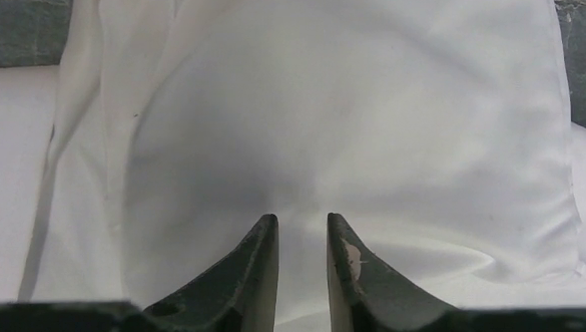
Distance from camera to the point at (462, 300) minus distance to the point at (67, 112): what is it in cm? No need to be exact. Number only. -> 4
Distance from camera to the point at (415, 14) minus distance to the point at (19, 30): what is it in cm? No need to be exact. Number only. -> 3
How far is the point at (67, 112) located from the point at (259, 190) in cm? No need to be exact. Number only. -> 7
